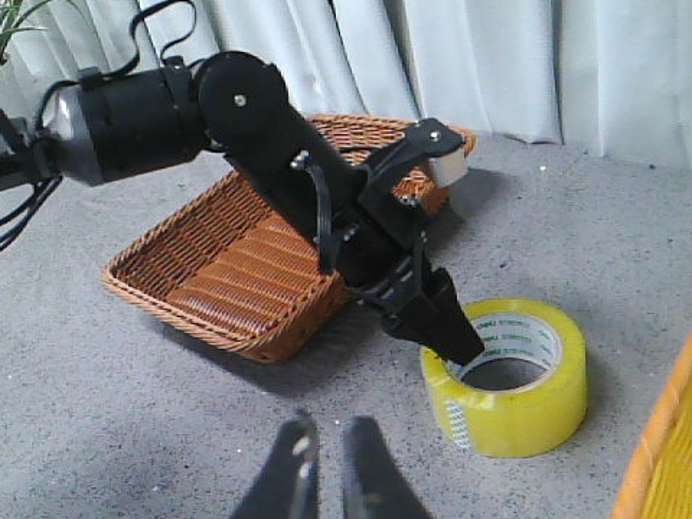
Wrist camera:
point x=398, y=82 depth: 85.0 centimeters
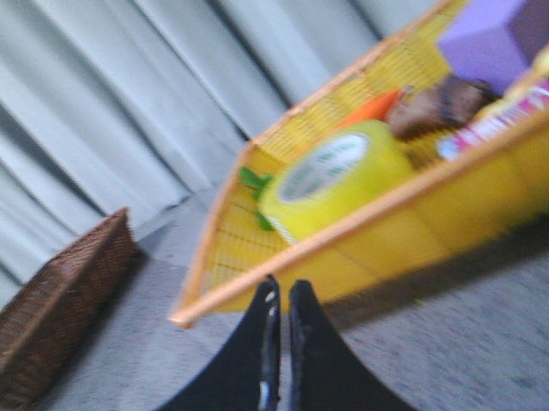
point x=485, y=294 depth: 20.8 centimeters
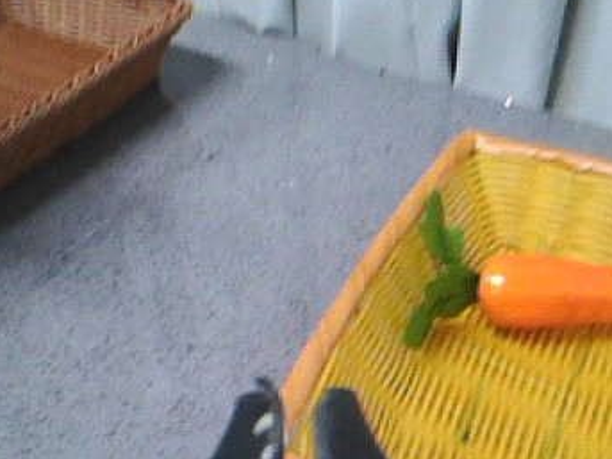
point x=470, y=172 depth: 55.0 centimeters
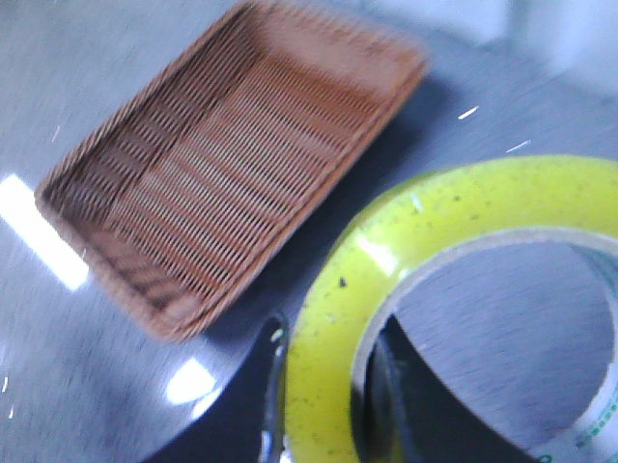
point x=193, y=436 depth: 6.9 centimeters
